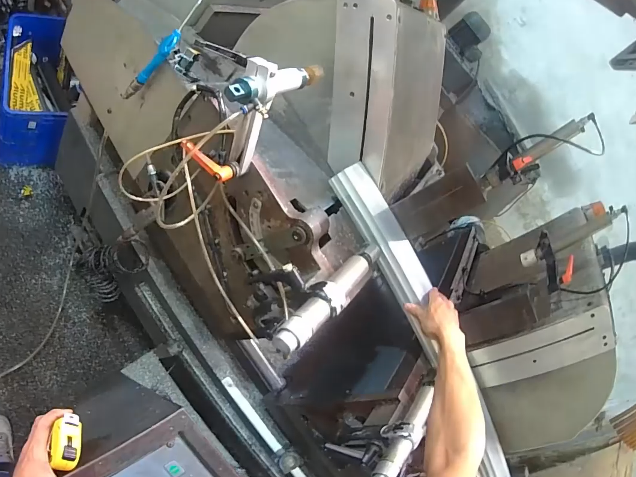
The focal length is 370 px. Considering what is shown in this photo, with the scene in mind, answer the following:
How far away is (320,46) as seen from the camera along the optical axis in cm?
68.2

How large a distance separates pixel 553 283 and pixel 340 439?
0.526 meters

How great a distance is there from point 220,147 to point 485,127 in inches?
57.31

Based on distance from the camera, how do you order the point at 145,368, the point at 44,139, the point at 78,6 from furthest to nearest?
1. the point at 44,139
2. the point at 145,368
3. the point at 78,6

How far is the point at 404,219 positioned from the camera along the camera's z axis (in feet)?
2.517

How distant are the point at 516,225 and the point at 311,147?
236.4 centimetres

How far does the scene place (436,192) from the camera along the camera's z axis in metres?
0.703

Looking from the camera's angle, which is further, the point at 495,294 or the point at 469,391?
the point at 495,294

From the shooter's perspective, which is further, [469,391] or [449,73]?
[449,73]

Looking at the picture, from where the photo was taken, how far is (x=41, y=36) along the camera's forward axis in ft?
4.008

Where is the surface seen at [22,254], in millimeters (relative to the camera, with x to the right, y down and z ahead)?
(-1135, 89, 1104)

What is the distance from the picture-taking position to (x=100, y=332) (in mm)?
1246

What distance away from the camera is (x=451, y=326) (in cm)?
58.6

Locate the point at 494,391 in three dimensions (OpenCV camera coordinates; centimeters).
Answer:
(46.2, 38.3, 80.1)

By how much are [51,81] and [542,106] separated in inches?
114.16

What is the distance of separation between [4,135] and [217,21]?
92.8 cm

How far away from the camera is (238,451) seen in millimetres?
1337

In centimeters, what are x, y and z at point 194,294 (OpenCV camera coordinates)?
(-31.7, 15.1, 91.6)

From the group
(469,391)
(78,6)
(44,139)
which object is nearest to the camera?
(469,391)

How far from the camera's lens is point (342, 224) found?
0.703 meters

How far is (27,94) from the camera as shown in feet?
3.650

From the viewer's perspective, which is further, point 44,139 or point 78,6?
point 44,139

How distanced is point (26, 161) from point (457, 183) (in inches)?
63.87
